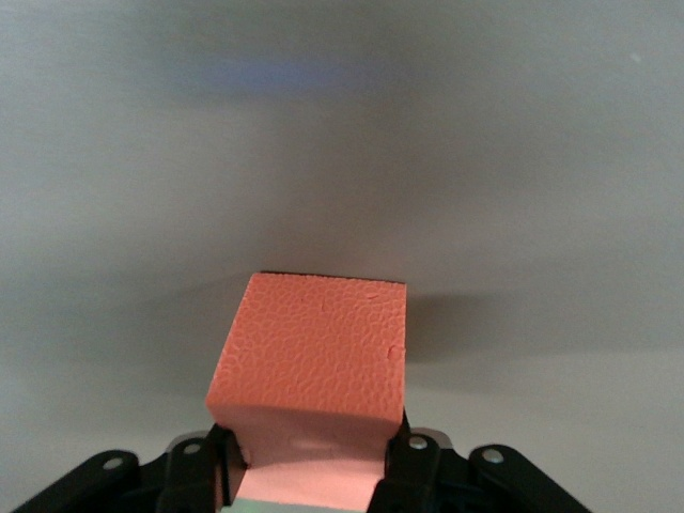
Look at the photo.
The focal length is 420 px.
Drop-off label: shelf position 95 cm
Which one's further back, point column 321, row 286 or point column 161, row 78?
point column 321, row 286
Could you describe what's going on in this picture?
A gripper with two black jaws is holding an orange-pink block with a bumpy, leathery-looking texture. Behind it is a plain, smooth grey surface with soft shadows and a faint bluish patch near the top.
Give me the range from the camera to the orange block at pixel column 313, row 364. [cm]
13 cm
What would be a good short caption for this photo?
Textured block in a black gripper
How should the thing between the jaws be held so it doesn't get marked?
Gently, with a light, even squeeze
In this image, which is closer: point column 309, row 92 or point column 655, row 320?
point column 309, row 92
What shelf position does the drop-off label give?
95 cm
What is the Euclidean distance between the orange block at pixel column 313, row 364 and point column 309, row 92? [cm]
9 cm
